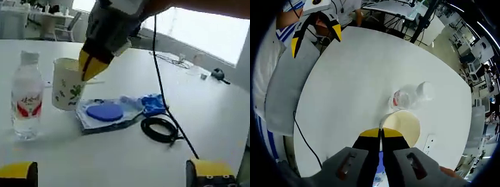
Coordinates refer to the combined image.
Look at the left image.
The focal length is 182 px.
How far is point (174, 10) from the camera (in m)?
2.61
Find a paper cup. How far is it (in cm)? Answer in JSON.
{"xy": [65, 84], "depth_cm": 29.5}
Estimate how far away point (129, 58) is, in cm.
124.5
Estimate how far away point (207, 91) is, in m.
1.02
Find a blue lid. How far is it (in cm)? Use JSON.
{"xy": [104, 111], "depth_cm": 48.6}
